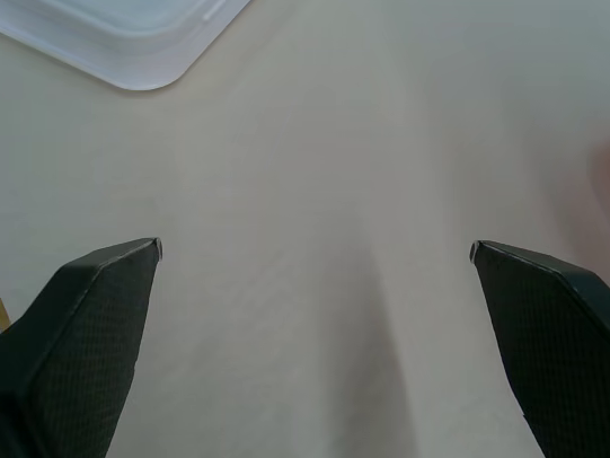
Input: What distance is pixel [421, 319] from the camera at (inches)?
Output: 5.7 in
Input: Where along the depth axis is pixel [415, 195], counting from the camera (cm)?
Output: 17.1 cm
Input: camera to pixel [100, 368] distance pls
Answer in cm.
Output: 6.9 cm
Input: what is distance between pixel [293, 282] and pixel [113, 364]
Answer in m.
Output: 0.075 m
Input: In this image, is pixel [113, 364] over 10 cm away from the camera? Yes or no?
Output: no
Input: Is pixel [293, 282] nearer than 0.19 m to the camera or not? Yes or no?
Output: yes
